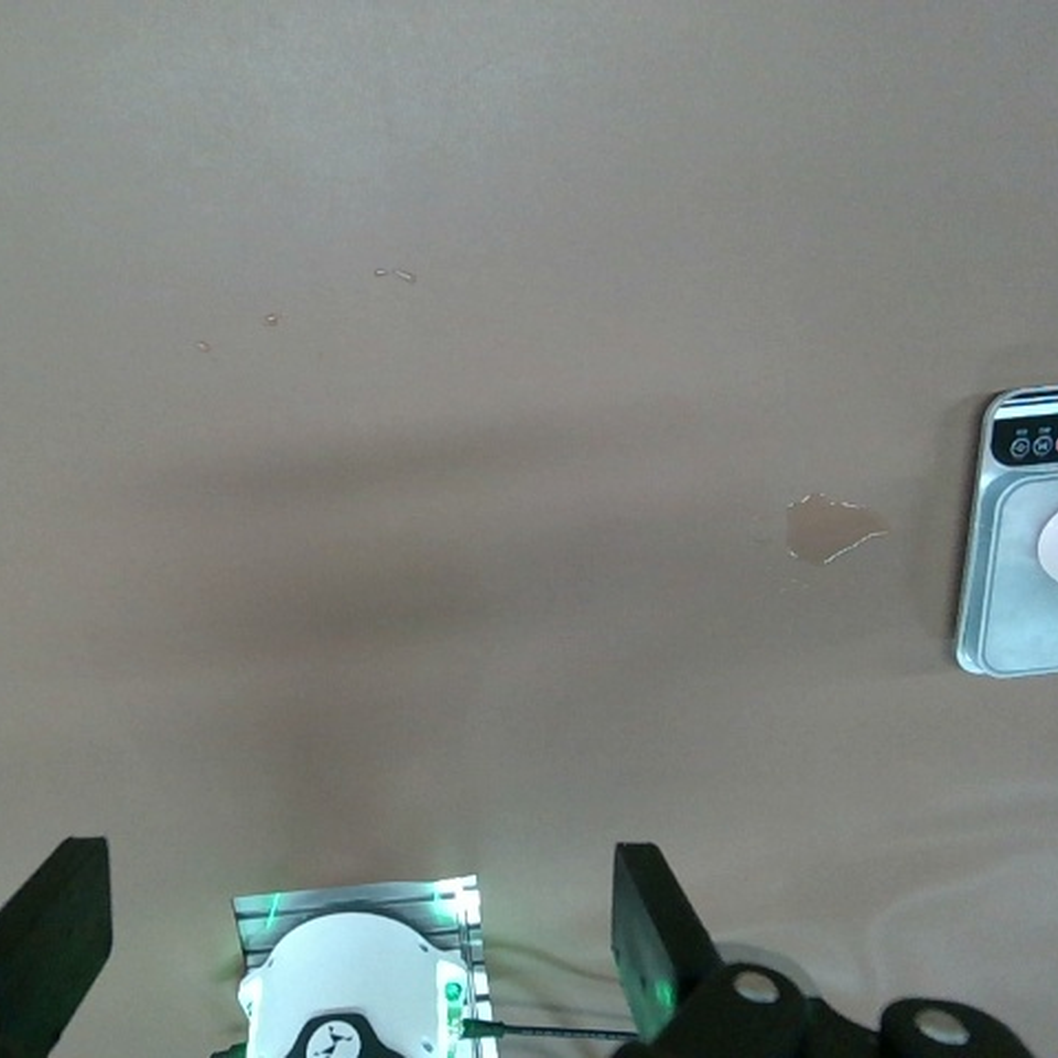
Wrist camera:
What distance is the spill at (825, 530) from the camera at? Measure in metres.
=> 0.582
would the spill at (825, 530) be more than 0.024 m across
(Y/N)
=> Y
